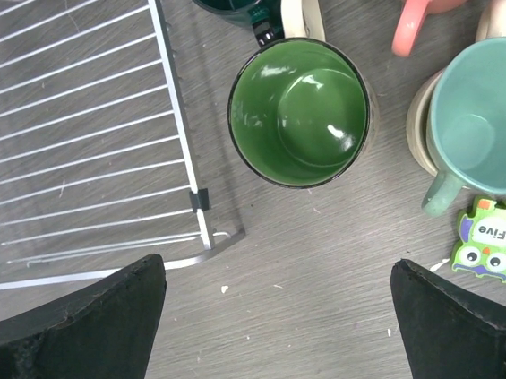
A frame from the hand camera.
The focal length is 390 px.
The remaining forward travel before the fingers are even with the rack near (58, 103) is 0.316 metres.
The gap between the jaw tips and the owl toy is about 0.256 metres.
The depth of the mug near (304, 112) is 0.366 metres.
